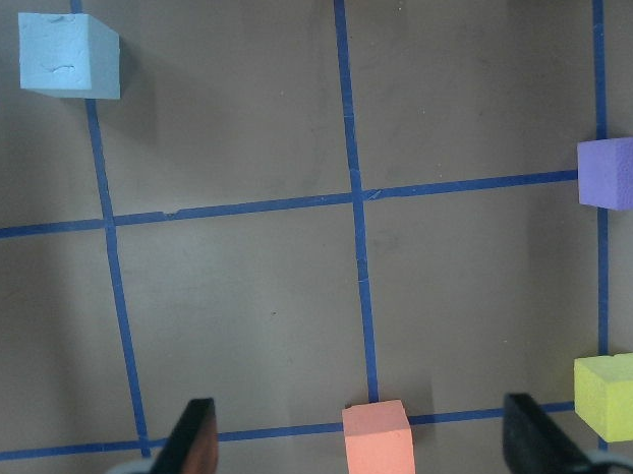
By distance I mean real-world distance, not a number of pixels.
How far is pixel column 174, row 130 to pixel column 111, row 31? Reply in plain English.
Roughly 10.0 centimetres.
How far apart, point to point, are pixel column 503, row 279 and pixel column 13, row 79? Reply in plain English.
Just about 50.3 centimetres.
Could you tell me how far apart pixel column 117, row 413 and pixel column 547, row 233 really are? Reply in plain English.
Looks like 46.7 centimetres.
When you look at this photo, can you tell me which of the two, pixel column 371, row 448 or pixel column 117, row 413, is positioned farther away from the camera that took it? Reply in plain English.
Pixel column 117, row 413 is further away.
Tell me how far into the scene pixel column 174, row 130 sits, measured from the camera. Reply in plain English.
Looks like 44.6 centimetres.
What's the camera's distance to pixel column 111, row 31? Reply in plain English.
About 42.0 centimetres.
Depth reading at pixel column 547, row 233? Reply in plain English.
Approximately 45.3 centimetres.
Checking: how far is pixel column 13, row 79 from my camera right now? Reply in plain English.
Looks like 44.4 centimetres.
